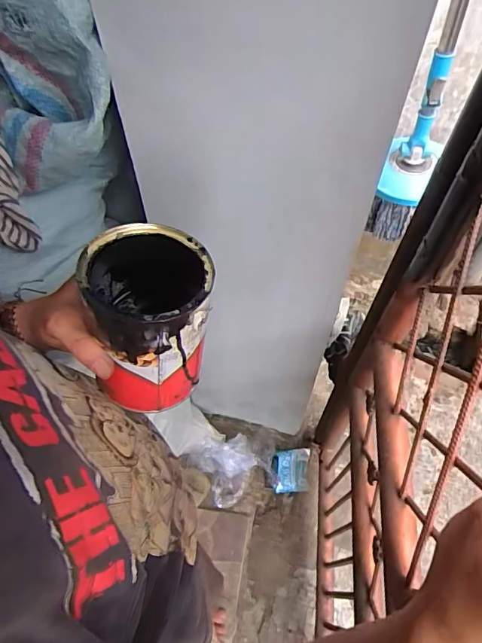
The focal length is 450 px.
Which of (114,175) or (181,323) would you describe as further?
(114,175)

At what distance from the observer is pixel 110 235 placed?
0.355m

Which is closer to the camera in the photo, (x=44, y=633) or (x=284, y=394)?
(x=44, y=633)

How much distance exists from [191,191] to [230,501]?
0.956m

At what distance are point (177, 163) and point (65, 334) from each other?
387 millimetres

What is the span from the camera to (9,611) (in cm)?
19.9

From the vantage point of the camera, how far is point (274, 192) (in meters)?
0.648

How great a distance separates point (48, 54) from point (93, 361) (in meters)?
0.376

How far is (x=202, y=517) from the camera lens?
4.288 ft

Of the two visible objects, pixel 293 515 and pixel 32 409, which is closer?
pixel 32 409

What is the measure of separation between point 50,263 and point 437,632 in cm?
62.4

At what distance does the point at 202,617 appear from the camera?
556mm

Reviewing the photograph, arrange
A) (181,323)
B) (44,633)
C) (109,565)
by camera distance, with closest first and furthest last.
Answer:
1. (44,633)
2. (109,565)
3. (181,323)

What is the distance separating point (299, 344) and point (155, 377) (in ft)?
2.003

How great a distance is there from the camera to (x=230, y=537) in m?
1.269

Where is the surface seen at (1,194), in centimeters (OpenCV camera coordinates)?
(-30.1, -15.9, 56.8)

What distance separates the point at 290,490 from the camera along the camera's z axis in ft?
4.390

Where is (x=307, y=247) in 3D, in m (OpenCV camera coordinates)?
(0.103, -0.115, 0.700)

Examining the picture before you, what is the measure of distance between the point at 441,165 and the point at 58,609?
54.4 cm

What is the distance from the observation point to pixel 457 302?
201.6cm

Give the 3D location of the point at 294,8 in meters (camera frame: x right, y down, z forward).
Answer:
(0.060, -0.351, 0.508)

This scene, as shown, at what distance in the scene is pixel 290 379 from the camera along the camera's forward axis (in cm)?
110.0

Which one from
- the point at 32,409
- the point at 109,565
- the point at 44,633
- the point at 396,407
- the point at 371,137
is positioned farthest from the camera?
the point at 396,407
